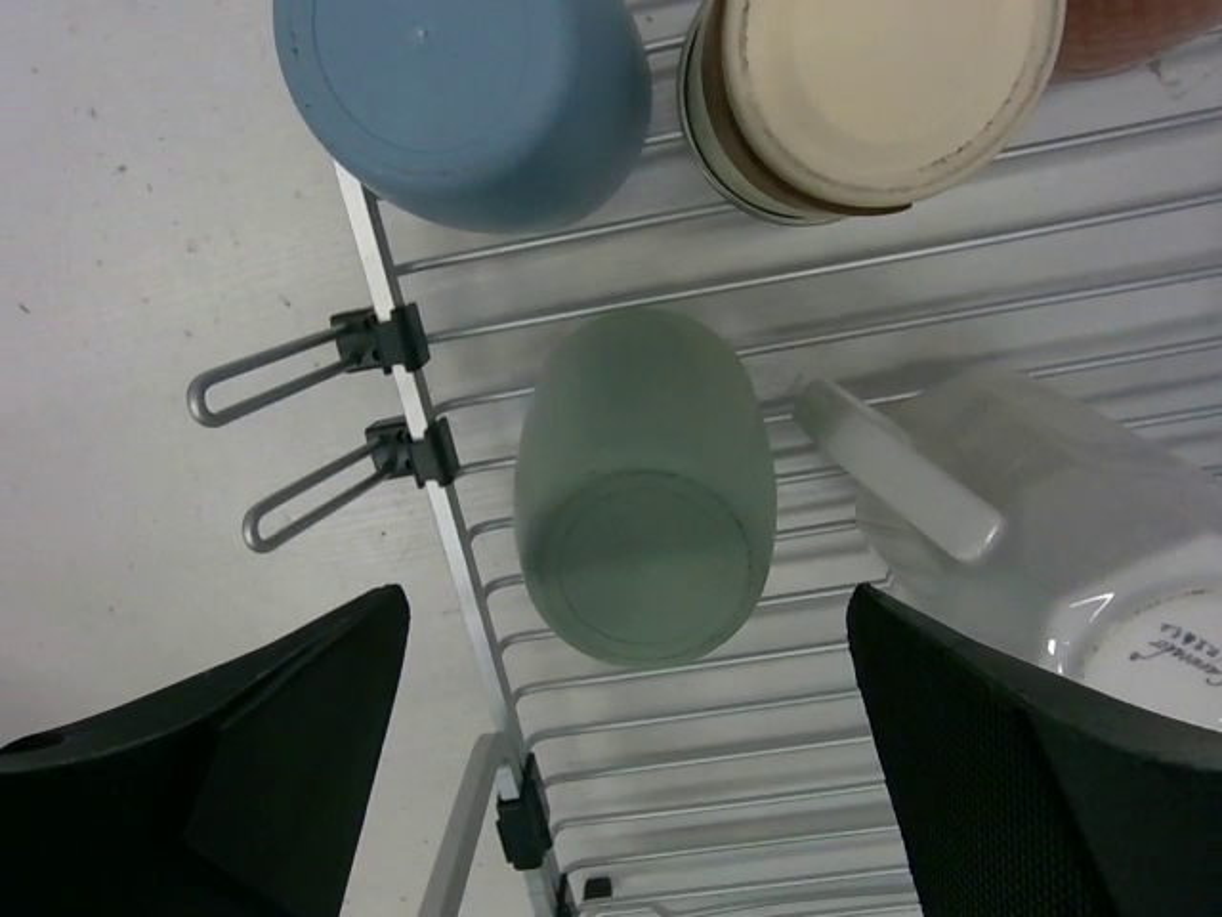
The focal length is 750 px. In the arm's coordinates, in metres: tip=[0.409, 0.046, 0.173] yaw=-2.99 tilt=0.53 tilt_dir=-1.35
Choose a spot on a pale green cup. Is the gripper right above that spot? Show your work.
Pale green cup: pixel (642, 501)
Spot straight below the gripper: (620, 545)
Error right in the image ≈ 0.005 m
Error up in the image ≈ 0.010 m
Image right, in the arm's axes = (cos(yaw), sin(yaw)) = (cos(-2.99), sin(-2.99)) = (-0.989, -0.151)
Image up, in the arm's axes = (-sin(yaw), cos(yaw)) = (0.151, -0.989)
Move = error right × image right + error up × image up = 0.005 × (-0.989, -0.151) + 0.010 × (0.151, -0.989) = (-0.003, -0.011) m
Target = tip + move = (0.409, 0.046) + (-0.003, -0.011) = (0.406, 0.035) m
Distance to move = √((-0.003)² + (-0.011)²) = 0.011 m
Lined up (within 0.02 m)? 0.011 < 0.02, so yes
